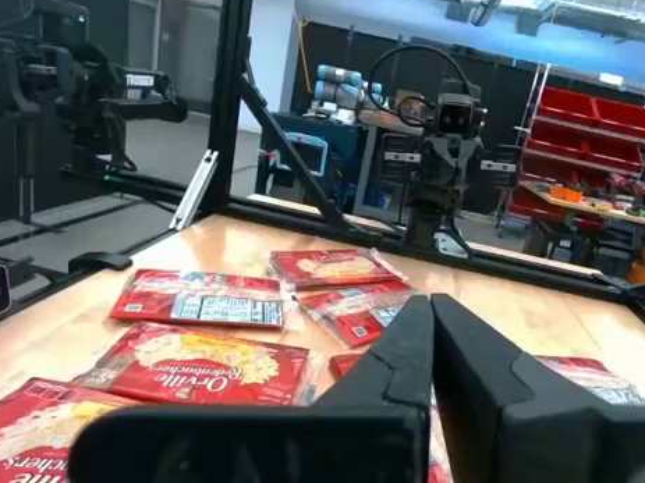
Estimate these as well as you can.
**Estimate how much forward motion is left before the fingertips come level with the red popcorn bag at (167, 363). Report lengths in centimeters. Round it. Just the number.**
20

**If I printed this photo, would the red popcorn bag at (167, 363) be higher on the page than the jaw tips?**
no

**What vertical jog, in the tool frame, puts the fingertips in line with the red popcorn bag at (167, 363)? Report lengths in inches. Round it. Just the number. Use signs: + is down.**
6

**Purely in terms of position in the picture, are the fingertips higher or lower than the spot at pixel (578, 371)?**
higher

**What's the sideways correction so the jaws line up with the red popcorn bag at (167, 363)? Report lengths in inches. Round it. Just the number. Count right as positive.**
-7

